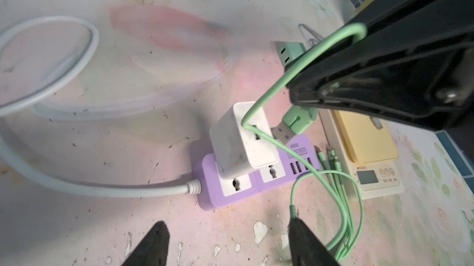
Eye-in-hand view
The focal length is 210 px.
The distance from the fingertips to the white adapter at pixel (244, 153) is 6.9 centimeters.
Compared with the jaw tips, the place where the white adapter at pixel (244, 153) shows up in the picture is higher.
